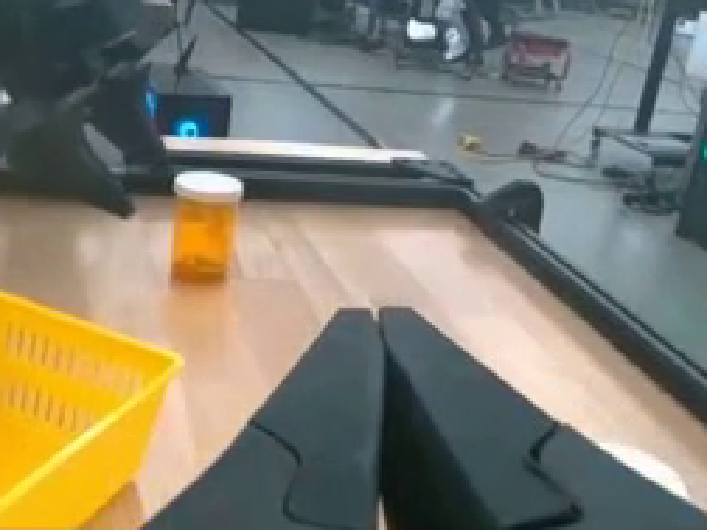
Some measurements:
For this image, is the spot at (419, 360) less than 60 millimeters away from the camera? Answer: No.
Identify the one closer to the camera: the spot at (604, 486) or the spot at (301, 183). Answer: The spot at (604, 486).
What is the distance between the spot at (419, 360) and the spot at (77, 396), measured point to point? Answer: 339 millimeters.
how about the spot at (26, 121), is it farther than 300 millimeters from the camera Answer: Yes.
How far back from the lens is the spot at (119, 441)? Answer: 357 millimeters.
